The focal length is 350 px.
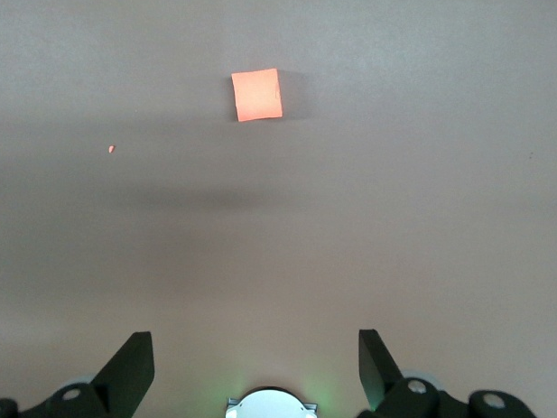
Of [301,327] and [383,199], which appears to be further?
[301,327]

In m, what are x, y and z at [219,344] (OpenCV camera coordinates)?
(-0.114, 0.263, 0.677)

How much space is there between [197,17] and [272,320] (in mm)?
516

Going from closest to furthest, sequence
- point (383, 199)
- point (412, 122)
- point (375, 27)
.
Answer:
point (375, 27)
point (412, 122)
point (383, 199)

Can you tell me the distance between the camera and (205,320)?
0.659m

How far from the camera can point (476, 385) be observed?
0.685 meters

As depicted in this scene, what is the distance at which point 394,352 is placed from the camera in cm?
66.6

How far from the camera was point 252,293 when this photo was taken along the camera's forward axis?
634 millimetres

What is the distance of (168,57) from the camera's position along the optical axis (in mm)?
504

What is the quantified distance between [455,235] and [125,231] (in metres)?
0.560

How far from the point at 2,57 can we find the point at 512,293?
90.7 cm

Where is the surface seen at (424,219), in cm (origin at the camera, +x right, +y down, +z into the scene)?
(23.9, 1.8, 57.0)

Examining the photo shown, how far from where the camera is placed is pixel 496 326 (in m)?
0.635

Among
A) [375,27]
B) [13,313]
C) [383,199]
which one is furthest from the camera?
[13,313]

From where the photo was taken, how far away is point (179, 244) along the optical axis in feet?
1.989

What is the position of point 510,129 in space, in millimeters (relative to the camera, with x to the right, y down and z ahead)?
(346, -119, 515)

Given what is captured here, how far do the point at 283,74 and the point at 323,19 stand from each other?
0.298ft

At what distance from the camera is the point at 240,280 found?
2.051ft

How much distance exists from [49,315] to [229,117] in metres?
0.526

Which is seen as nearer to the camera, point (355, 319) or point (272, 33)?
point (272, 33)

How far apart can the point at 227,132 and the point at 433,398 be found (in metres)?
0.487

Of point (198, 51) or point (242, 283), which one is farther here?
point (242, 283)

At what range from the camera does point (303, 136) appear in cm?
53.4
